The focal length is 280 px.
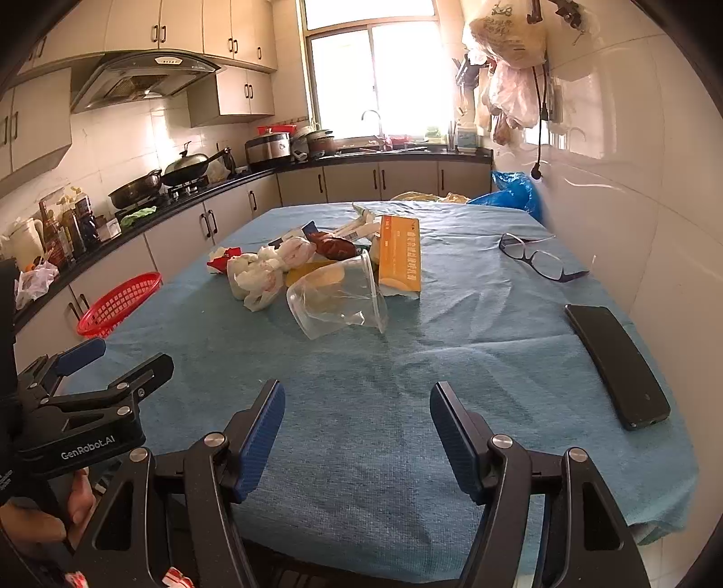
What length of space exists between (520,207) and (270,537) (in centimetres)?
102.4

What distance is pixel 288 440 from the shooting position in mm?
165

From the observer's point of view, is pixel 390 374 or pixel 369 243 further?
pixel 369 243

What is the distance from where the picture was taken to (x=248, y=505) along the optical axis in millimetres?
125

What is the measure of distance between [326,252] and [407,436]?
22.7 centimetres

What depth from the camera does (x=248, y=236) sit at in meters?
0.54

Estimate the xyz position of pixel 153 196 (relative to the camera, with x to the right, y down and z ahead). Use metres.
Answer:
(-1.018, -0.579, 1.021)

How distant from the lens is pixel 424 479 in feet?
0.44

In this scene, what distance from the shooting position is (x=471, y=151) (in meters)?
1.65

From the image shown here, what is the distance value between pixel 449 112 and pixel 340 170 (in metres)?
1.03

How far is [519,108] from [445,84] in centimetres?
144.9

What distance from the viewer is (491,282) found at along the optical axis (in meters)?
0.31

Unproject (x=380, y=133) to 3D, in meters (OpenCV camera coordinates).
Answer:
(0.187, -1.383, 1.822)

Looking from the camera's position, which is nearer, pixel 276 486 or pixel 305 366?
pixel 276 486

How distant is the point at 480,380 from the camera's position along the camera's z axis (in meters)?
0.19

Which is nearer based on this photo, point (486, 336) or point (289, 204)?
point (486, 336)

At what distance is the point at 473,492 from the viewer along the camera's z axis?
61mm
